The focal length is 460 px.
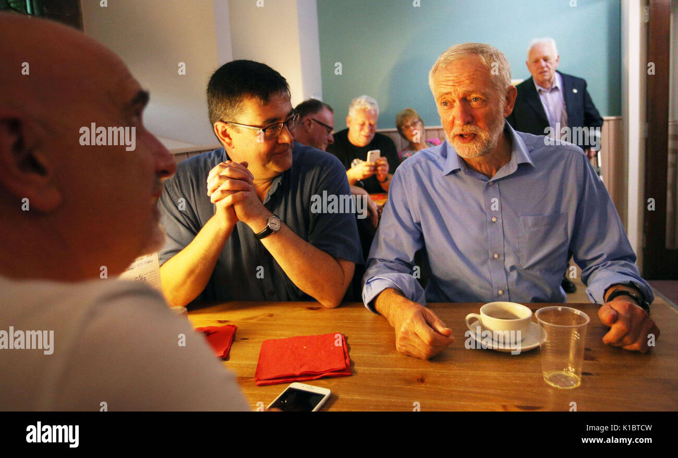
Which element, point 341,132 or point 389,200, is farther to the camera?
point 341,132

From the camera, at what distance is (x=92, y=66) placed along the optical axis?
0.38 metres

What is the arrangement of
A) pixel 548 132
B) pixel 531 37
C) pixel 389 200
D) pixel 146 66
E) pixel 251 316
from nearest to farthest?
1. pixel 251 316
2. pixel 389 200
3. pixel 146 66
4. pixel 548 132
5. pixel 531 37

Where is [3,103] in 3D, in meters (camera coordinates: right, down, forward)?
(-0.23, -0.09, 0.32)

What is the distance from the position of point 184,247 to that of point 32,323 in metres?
1.31

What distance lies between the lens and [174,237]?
64.2 inches

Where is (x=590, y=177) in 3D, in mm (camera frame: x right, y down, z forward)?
(848, -174, 1563)

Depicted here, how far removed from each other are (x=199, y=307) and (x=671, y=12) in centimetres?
448

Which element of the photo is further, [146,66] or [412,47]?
[412,47]

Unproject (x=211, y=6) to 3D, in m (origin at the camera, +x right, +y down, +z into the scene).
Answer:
(-0.85, -1.48, 3.09)

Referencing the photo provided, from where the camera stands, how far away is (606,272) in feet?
4.46

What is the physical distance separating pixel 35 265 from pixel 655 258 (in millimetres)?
4725

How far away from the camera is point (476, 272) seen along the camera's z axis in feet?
5.18

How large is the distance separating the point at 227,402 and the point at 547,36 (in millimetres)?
5373

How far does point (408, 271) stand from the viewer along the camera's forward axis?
1561 millimetres

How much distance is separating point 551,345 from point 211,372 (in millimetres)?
771

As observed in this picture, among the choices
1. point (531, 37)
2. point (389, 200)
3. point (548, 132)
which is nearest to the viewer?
point (389, 200)

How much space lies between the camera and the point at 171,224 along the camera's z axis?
5.41 ft

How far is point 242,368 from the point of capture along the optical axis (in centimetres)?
103

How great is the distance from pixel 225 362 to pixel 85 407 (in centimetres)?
76

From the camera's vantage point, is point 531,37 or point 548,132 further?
point 531,37

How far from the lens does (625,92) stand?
4.49 meters

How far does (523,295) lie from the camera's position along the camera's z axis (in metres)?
1.55
